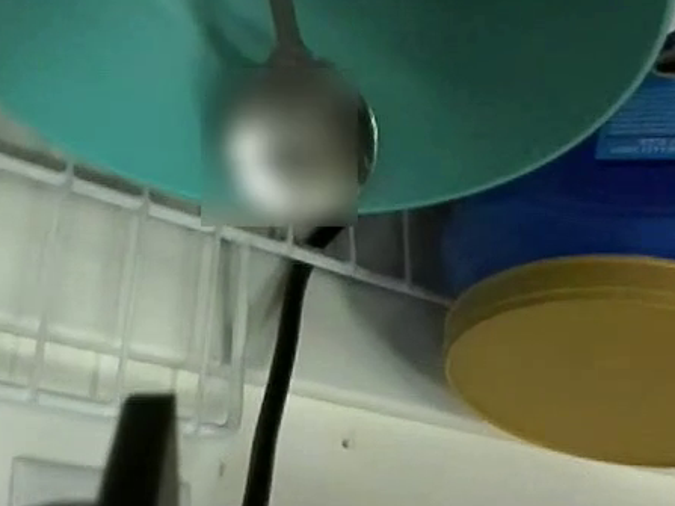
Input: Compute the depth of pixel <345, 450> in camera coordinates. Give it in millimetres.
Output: 509
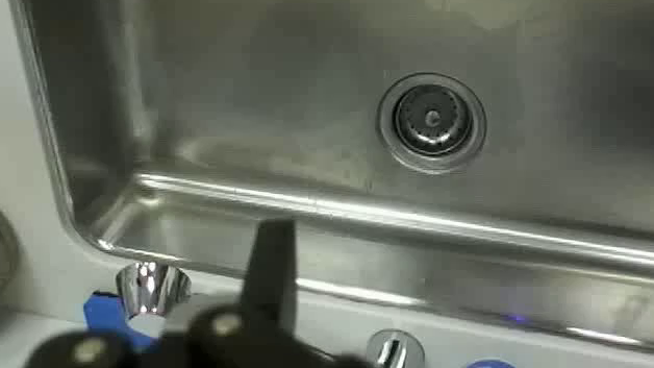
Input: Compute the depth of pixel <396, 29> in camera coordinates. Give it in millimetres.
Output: 741
